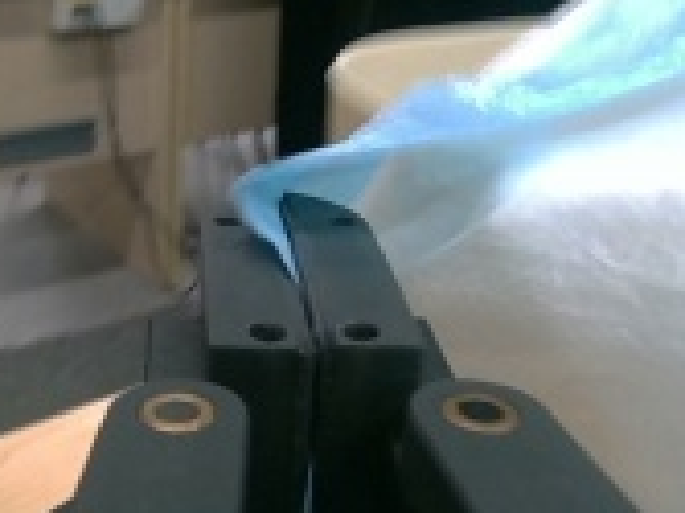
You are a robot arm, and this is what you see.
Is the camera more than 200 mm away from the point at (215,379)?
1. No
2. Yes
1
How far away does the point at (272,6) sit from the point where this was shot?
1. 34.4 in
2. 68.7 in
2
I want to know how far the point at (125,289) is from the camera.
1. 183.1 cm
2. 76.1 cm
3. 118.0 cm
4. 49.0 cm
1
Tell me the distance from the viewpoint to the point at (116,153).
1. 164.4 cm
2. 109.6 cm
1
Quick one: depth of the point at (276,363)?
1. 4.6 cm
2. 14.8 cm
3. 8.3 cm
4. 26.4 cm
3
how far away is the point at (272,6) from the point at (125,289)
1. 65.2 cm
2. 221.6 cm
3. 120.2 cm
1
